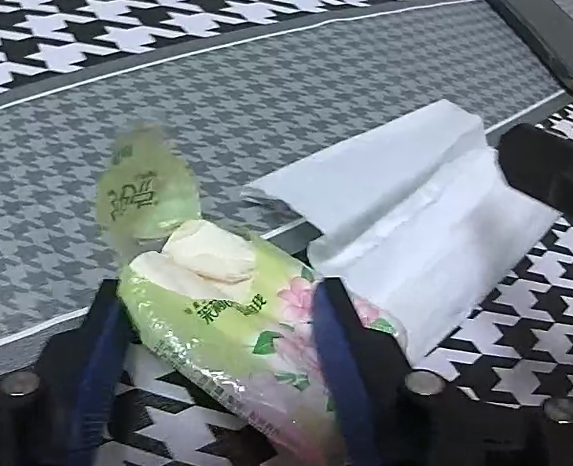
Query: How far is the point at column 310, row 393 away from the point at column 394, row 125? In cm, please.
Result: 12.8 centimeters.
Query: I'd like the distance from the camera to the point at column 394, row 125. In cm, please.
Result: 19.7 centimeters.
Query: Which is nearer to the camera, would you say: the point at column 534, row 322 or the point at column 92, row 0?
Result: The point at column 534, row 322.
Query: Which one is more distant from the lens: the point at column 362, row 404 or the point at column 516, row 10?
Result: The point at column 516, row 10.
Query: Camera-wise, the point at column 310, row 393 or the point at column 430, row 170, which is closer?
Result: The point at column 310, row 393.
